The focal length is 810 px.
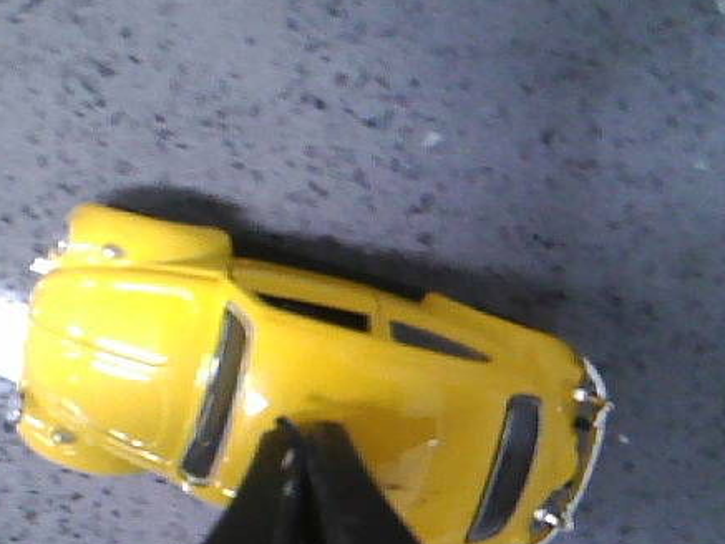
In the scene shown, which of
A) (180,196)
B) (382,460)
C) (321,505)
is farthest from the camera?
(180,196)

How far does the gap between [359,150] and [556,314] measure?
0.173ft

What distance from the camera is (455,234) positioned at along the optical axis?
165 mm

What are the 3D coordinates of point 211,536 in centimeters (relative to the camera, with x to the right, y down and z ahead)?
(-1.6, 2.7, 8.3)

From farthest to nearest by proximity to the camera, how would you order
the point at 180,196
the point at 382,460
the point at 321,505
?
the point at 180,196, the point at 382,460, the point at 321,505

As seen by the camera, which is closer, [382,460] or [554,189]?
[382,460]

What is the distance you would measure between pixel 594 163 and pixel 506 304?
3.3cm

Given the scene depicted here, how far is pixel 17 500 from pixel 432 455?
88mm

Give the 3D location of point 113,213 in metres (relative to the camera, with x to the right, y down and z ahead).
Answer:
(-0.043, -0.010, 0.139)

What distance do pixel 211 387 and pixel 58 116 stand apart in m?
0.065

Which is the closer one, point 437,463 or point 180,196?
point 437,463

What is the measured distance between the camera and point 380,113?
0.161 m

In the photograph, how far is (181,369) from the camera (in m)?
0.127

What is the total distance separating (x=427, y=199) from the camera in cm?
16.4

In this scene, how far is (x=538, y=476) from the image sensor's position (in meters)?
0.140

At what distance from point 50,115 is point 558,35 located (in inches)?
3.95

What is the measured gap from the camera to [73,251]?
13.5cm

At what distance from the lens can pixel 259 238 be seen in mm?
161

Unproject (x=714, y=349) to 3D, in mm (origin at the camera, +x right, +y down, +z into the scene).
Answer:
(72, 16, 174)

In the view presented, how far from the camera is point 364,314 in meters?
0.138

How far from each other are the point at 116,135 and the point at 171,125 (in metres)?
0.011

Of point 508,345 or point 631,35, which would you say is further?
point 631,35

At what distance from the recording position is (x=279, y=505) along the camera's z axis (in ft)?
0.300
